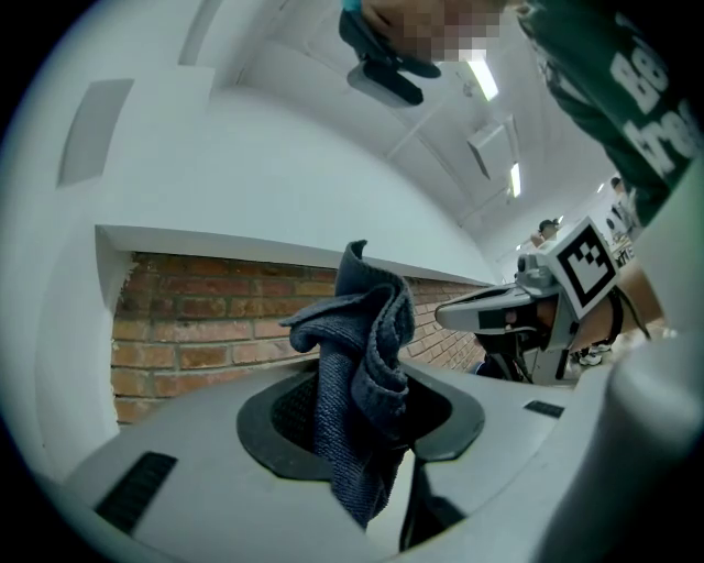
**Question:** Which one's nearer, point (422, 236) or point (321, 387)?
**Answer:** point (321, 387)

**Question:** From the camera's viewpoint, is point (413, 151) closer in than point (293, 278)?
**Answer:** nope

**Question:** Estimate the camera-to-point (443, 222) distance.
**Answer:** around 1674 mm

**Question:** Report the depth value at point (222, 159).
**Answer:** around 326 mm

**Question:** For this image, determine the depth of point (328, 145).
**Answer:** around 782 mm

